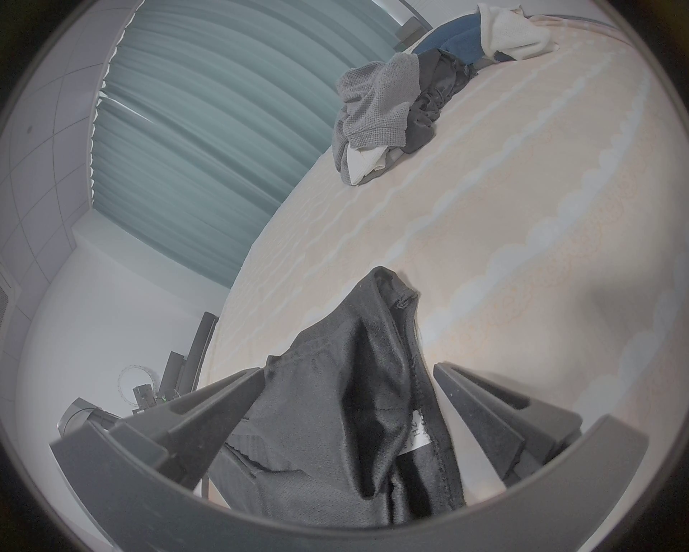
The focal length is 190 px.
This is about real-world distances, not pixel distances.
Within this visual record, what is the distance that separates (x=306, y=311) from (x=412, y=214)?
0.163 metres

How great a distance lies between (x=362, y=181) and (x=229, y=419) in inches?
12.54

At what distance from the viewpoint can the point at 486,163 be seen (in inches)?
4.58

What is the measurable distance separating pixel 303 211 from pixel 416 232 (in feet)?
1.538

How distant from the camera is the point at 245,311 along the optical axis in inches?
21.38

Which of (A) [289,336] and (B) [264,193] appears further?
(B) [264,193]

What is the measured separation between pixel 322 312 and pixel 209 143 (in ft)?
5.779

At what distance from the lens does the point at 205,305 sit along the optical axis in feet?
6.983

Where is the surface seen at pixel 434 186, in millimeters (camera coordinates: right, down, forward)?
(85, -84, 154)

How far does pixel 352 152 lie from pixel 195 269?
107.88 inches

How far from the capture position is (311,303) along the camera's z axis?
0.229 meters

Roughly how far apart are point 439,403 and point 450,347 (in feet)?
0.098

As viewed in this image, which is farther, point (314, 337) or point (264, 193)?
point (264, 193)

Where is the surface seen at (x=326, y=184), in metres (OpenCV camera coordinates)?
(-0.049, -0.257, 0.492)

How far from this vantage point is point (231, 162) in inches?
48.99

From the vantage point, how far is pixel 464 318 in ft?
0.291

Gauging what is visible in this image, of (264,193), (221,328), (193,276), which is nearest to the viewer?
(221,328)

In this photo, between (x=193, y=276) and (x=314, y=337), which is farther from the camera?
(x=193, y=276)

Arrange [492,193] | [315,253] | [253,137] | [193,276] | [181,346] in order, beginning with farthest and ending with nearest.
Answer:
[193,276] → [181,346] → [253,137] → [315,253] → [492,193]

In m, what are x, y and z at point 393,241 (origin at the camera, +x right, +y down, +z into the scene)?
(0.045, -0.031, 0.165)

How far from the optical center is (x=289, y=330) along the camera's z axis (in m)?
0.243

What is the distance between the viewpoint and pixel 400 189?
0.197 meters

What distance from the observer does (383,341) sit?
0.119 metres
